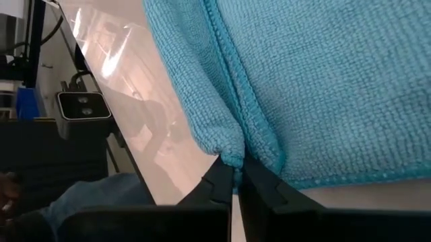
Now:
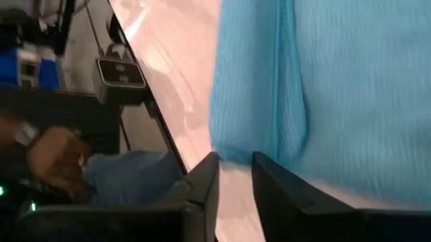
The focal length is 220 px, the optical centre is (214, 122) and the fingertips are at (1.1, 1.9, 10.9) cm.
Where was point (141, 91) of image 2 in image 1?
[107, 121]
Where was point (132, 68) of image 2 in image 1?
[96, 99]
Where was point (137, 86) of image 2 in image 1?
[101, 116]
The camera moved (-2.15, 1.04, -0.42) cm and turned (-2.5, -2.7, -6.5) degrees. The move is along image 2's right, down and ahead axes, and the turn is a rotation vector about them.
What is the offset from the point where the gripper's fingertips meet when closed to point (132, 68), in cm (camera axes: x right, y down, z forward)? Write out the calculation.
In image 1: (96, 99)
Lens distortion: small
Without the rotation = (96, 99) rotated by (2.5, 2.7, 6.5) degrees = (112, 77)
Disparity in x = 112 − 132 = -20 px
Pixels from centre = 112 − 214 = -102 px
Depth = (focal length × move right − pixels from centre × move ahead) / disparity = (220 × (-2.15) − (-102) × (-0.42)) / (-20) = (-473 − 42.84) / (-20) = -515.84 / (-20) = 25.8 cm
Right of the camera ≈ -9.8 cm
Down from the camera ≈ -6.3 cm
From the fingertips = (right, down, depth) − fingertips = (-9.8, -6.3, 25.8) − (1.1, 1.9, 10.9) = (-10.9, -8.2, 14.9) cm
Between the fingers? no
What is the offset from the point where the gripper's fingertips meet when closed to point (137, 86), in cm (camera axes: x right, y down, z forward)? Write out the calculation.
In image 1: (101, 116)
Lens distortion: small
Without the rotation = (101, 116) rotated by (2.5, 2.7, 6.5) degrees = (115, 95)
Disparity in x = 115 − 137 = -22 px
Pixels from centre = 115 − 214 = -99 px
Depth = (focal length × move right − pixels from centre × move ahead) / disparity = (220 × (-2.15) − (-99) × (-0.42)) / (-22) = (-473 − 41.58) / (-22) = -514.58 / (-22) = 23.4 cm
Right of the camera = (x − centre x) × depth / focal length = (137 − 214) × 23.4 / 220 = -8.2 cm
Down from the camera = (y − centre y) × depth / focal length = (86 − 122) × 23.4 / 220 = -3.8 cm
From the fingertips = (right, down, depth) − fingertips = (-8.2, -3.8, 23.4) − (1.1, 1.9, 10.9) = (-9.3, -5.7, 12.5) cm
Between the fingers? no
